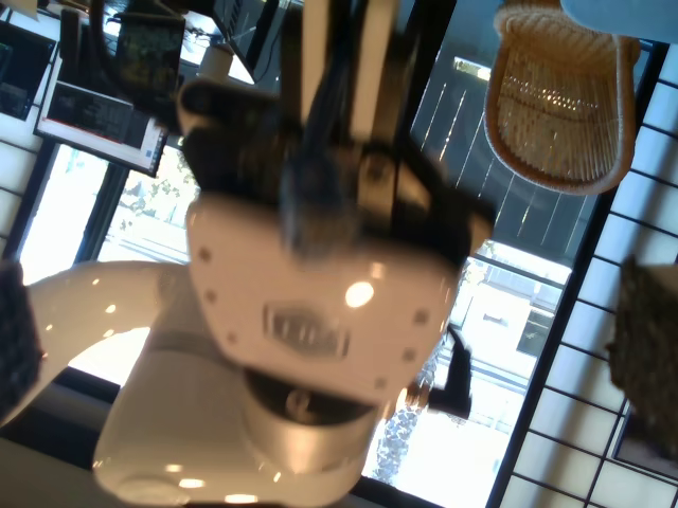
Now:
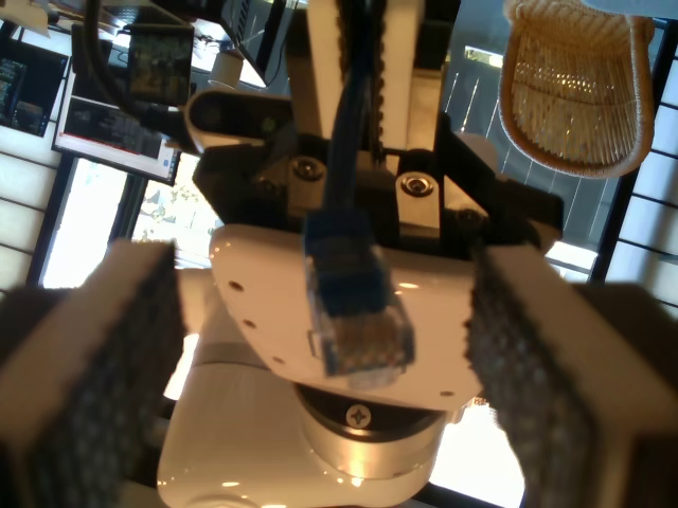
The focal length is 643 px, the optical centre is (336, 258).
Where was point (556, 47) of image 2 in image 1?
[543, 63]
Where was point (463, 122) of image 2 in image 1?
[448, 132]
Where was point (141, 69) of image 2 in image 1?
[129, 58]
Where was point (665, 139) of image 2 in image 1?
[645, 159]
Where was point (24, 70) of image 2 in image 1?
[10, 52]
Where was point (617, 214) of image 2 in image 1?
[593, 231]
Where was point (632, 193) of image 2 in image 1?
[610, 211]
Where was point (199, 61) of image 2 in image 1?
[188, 54]
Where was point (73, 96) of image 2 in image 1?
[59, 82]
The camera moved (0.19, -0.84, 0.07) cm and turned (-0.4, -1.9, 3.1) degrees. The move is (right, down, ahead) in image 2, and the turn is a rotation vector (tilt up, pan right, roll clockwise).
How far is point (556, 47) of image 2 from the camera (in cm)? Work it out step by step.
Same point in image 1: (543, 63)
Lens distortion: small
Corrected for the turn = (543, 63) rotated by (0.4, 1.9, -3.1) degrees = (556, 44)
Disparity in y = 44 − 47 = -3 px, too small to triangulate
Estimated depth ≈ 212.7 cm
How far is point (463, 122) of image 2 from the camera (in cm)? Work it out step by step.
Same point in image 1: (448, 132)
Lens distortion: small
Corrected for the turn = (448, 132) rotated by (0.4, 1.9, -3.1) degrees = (463, 120)
Disparity in y = 120 − 122 = -2 px, too small to triangulate
Estimated depth ≈ 358.0 cm
